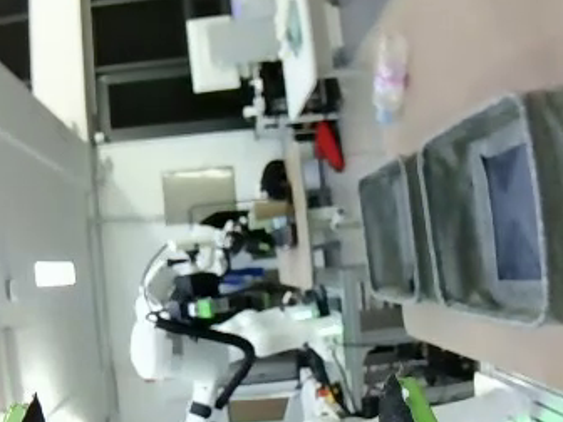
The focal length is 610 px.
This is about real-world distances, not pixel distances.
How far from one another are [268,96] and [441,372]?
2.90 metres

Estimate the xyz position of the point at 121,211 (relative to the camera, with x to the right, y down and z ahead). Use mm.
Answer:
(-1452, 2, 5481)

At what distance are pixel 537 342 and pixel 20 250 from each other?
137.10 inches

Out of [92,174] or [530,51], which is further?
[92,174]

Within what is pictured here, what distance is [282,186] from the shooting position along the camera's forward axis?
9.899 ft

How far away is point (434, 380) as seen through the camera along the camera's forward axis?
2546 millimetres

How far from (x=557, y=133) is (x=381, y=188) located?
0.62 metres

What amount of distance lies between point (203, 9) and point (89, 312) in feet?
10.17

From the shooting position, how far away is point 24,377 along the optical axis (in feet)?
10.90

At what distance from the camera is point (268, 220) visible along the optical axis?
2.70 m

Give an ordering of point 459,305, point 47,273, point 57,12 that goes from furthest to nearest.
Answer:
point 57,12 > point 47,273 > point 459,305

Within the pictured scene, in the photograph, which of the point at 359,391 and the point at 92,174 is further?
the point at 92,174

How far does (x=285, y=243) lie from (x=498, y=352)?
199.5cm

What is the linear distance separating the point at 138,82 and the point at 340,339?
13.250 feet

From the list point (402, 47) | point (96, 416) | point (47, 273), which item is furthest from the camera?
point (96, 416)

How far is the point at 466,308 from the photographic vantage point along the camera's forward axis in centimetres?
72.0

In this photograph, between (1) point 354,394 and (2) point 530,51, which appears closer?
(2) point 530,51

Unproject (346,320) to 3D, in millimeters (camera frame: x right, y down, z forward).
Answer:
(257, 424, 2377)

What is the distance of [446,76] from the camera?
2.909 feet

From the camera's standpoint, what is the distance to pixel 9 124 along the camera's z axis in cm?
364.8

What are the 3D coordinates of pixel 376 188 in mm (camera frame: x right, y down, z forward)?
(178, -43, 1147)

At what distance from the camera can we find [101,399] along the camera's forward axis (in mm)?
4824

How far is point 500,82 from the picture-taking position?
2.359ft
